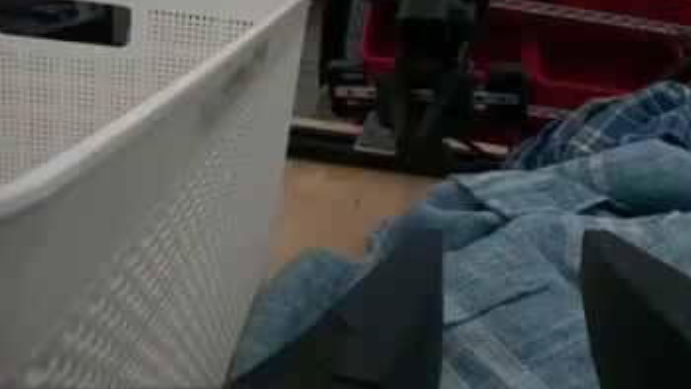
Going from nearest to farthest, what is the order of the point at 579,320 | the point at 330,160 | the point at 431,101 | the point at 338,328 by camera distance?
the point at 338,328 < the point at 579,320 < the point at 431,101 < the point at 330,160

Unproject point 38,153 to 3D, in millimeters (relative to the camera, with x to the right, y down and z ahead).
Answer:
(-174, -25, 406)

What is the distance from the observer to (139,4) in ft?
1.24

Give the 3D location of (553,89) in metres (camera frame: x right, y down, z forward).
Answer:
(0.636, -0.319, 1.872)

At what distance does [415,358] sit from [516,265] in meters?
0.17

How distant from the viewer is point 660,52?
189.3 cm

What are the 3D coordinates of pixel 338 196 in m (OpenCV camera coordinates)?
(-0.005, 0.001, 0.681)

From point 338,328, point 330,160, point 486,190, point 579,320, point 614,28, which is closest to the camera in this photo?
point 338,328

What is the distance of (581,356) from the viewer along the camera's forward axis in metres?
0.18

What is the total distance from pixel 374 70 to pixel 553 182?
259mm

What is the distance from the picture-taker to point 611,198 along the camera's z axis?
359 mm

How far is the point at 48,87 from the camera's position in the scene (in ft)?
1.30

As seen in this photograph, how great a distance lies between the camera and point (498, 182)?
0.38 metres

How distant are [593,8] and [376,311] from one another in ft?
6.11

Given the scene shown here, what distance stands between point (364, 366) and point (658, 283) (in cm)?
4.2

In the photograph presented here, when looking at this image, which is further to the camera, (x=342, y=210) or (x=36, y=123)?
(x=342, y=210)

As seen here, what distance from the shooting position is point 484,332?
19.9 cm

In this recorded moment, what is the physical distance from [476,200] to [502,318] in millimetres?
169

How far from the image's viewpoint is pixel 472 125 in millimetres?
577

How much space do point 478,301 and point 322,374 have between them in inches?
6.29

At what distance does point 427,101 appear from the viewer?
575 mm

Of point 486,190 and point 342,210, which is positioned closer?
point 486,190
